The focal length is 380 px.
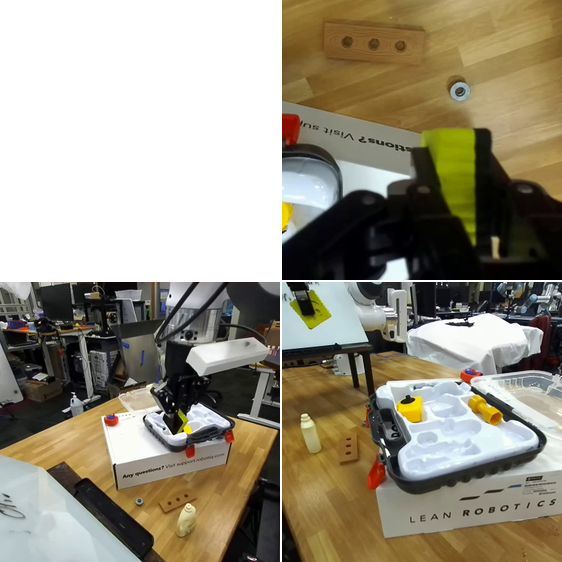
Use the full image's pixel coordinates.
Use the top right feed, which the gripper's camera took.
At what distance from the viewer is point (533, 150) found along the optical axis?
20.52 inches

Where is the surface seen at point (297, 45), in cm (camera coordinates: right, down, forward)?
(-14.2, -10.9, 42.6)

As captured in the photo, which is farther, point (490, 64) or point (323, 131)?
point (490, 64)

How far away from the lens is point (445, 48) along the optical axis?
0.444 m

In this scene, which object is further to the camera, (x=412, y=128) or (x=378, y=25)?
(x=412, y=128)

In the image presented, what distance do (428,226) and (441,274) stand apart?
0.79 inches

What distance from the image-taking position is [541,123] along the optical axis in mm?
502

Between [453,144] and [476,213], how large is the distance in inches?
1.11

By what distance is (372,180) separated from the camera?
0.391m

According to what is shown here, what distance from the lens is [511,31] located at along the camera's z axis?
1.452 ft

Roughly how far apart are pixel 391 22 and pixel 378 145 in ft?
0.453

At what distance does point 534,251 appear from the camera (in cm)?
10.5

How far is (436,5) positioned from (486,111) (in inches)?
5.71

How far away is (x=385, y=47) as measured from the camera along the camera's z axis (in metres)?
0.430

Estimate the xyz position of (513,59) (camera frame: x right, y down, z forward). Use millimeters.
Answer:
(106, -94, 459)

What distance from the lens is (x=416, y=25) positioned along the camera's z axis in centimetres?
42.9

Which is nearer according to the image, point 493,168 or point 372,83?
point 493,168
